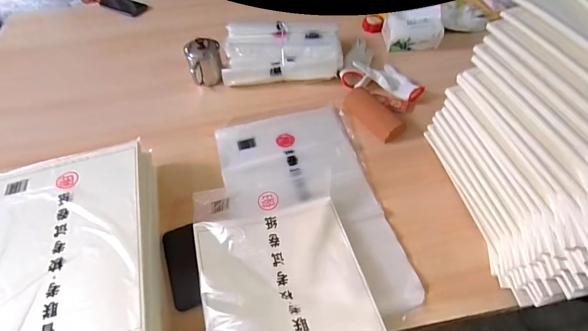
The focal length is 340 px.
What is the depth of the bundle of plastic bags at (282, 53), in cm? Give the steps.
Edges: (224, 53), (342, 50)
Actual size ≈ 31.1 cm
Size in pixels = √((342 − 224)² + (53 − 50)²) = 118 px
Depth = focal length × actual size ÷ size in pixels = 340 × 31.1 ÷ 118 = 89.6 cm
